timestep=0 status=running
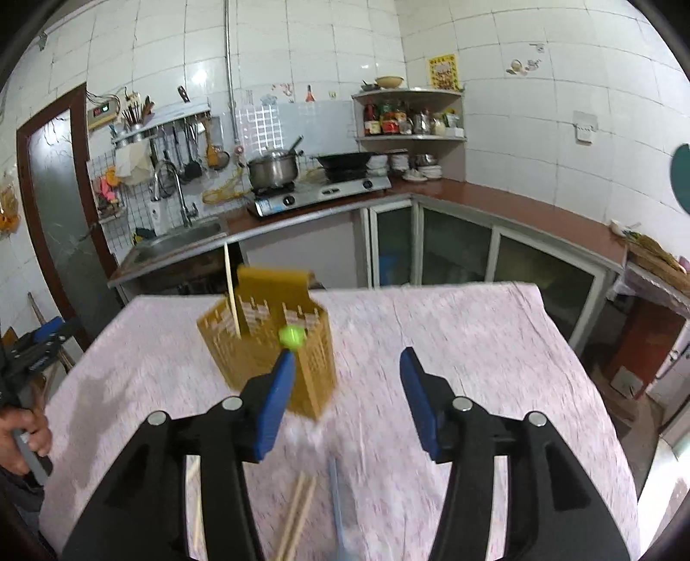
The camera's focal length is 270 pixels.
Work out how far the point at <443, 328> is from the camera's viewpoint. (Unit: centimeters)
Around 43.2 cm.
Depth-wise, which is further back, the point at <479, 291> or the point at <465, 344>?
The point at <479, 291>.
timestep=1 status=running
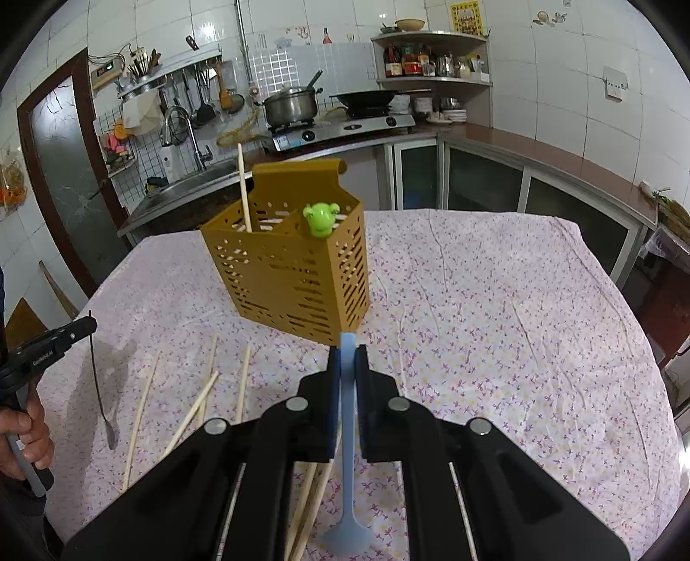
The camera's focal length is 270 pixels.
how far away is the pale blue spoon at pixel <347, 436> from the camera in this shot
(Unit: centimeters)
Around 11.3 cm.
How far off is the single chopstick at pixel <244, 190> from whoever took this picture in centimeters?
Around 28.5 cm.
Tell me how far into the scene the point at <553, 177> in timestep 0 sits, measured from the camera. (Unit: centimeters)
Around 104.4 cm.
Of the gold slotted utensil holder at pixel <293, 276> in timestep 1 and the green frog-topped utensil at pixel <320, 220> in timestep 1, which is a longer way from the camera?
The gold slotted utensil holder.
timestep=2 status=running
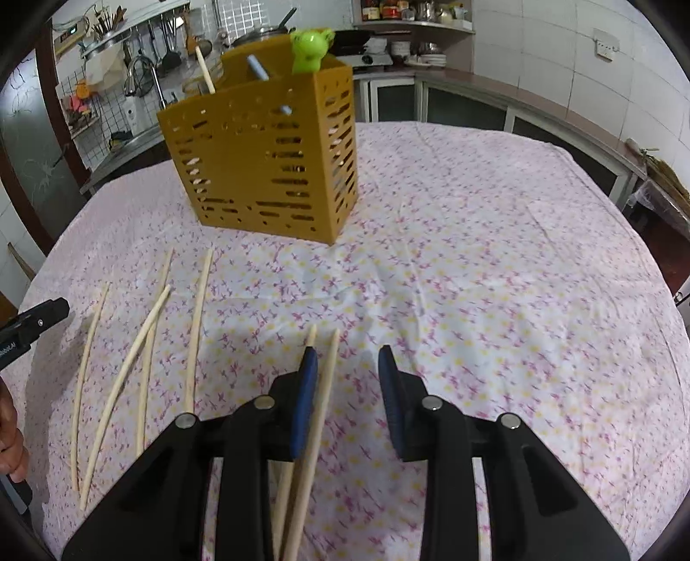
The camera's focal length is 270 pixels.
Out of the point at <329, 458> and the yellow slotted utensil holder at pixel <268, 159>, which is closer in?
The point at <329, 458>.
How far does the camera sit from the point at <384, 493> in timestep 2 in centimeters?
Around 10.0 cm.
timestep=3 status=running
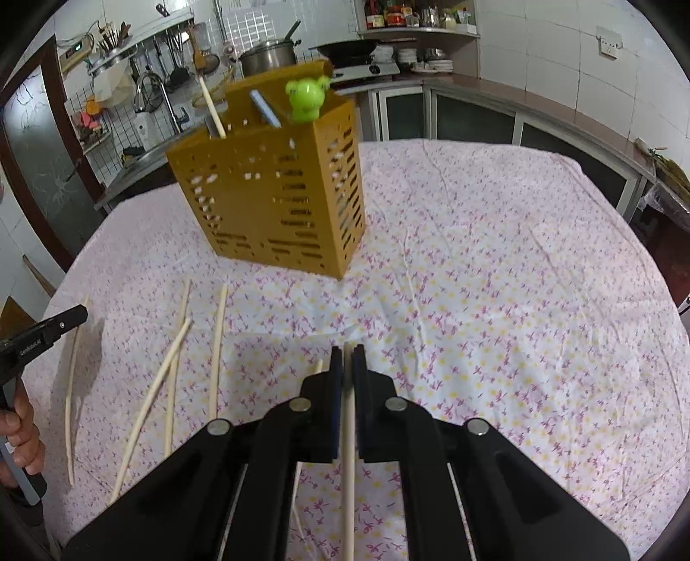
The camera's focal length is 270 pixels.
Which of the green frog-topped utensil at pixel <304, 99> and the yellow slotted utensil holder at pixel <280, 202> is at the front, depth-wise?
The green frog-topped utensil.
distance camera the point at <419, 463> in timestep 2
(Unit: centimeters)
Around 10.8 cm.
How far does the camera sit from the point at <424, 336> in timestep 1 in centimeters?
Around 26.6 cm.
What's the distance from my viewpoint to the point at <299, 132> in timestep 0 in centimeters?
Around 146.0 cm.
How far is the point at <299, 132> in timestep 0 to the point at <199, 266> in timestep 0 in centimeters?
Around 103.2 cm.
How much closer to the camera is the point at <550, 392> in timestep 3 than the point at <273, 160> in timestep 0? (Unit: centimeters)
97.6 cm.
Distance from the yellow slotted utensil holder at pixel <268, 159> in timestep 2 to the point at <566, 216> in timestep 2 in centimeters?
Around 30.4 cm.
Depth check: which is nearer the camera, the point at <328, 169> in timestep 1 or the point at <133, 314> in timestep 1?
The point at <328, 169> in timestep 1.
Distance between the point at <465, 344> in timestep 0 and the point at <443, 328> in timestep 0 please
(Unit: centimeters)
Around 5.2 cm.
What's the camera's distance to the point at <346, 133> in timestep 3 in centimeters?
Around 17.4 cm.
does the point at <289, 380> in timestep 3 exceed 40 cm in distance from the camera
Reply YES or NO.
NO.
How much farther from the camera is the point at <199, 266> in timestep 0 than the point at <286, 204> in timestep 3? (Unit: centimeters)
84.9 cm.
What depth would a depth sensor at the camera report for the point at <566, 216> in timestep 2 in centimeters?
Around 21.3 cm.
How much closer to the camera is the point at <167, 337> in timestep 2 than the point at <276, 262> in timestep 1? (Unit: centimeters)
6.1 cm.
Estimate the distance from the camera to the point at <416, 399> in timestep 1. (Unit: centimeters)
Around 21.4 cm.
